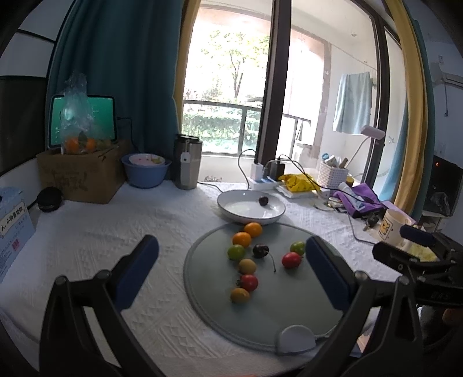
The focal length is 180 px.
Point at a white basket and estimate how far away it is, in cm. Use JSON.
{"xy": [330, 177], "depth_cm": 59.6}
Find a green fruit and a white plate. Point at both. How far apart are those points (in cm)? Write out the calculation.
Green fruit: at (237, 251), depth ≈ 28.7 cm
White plate: at (140, 159), depth ≈ 54.6 cm
Gap across the image ≈ 37.7 cm
Depth gap = 54.6 − 28.7 = 25.9 cm
Straight-line distance = √(gap across the image² + depth gap²) = √(37.7² + 25.9²) = 45.7 cm
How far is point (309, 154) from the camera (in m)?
2.260
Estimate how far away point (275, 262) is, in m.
0.295
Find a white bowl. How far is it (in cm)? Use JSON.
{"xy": [240, 206], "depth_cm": 48.3}
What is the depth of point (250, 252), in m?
0.317
